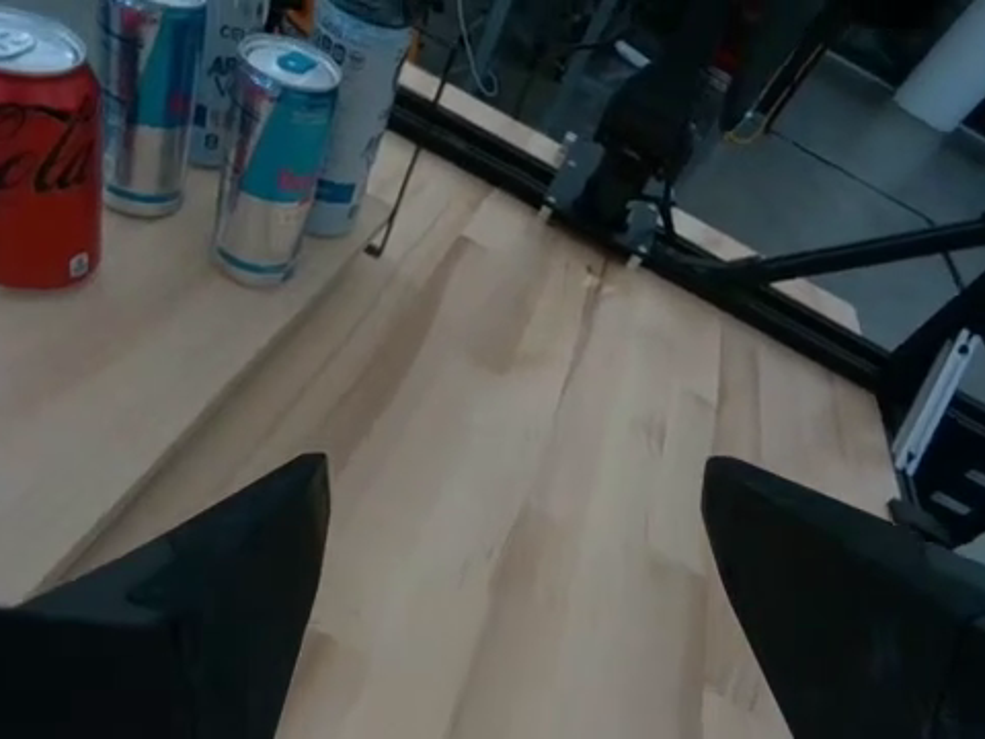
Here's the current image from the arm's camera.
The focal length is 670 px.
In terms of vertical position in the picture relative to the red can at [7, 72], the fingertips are further down.
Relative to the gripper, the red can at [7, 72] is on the left.
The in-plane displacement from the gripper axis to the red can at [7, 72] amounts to 20.2 centimetres to the left and 8.1 centimetres up.
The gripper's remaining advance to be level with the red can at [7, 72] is 20.0 centimetres.
